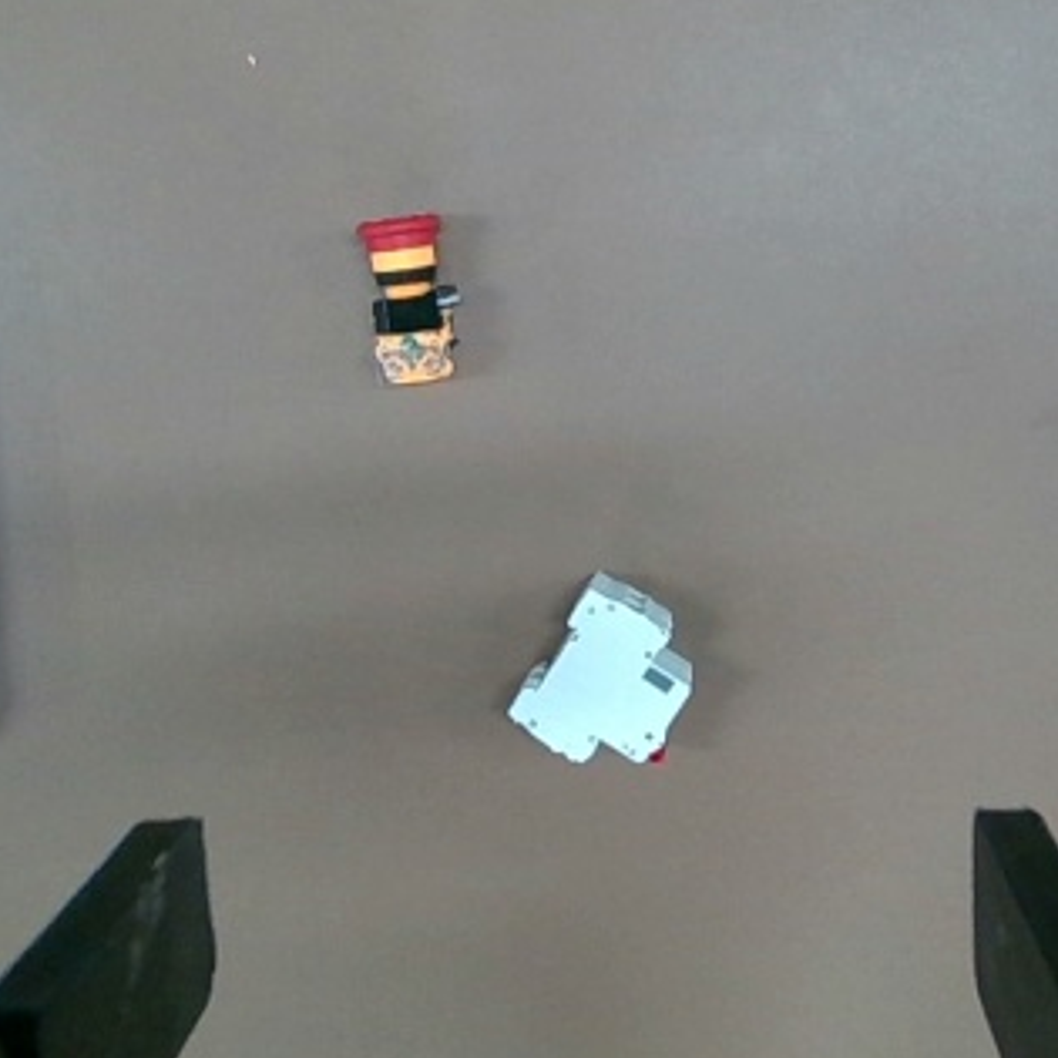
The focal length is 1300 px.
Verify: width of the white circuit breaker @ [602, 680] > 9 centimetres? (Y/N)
N.

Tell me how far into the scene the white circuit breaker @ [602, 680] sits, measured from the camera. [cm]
60.3 centimetres.

